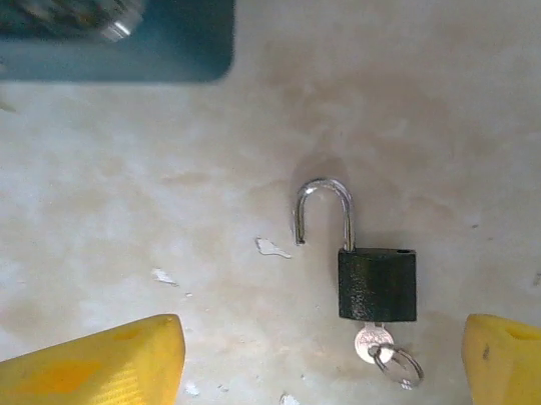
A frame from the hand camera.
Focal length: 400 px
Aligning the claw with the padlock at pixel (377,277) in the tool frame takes 2.2 centimetres to the right and 2.8 centimetres down.
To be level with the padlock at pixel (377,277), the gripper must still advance 5.6 centimetres.
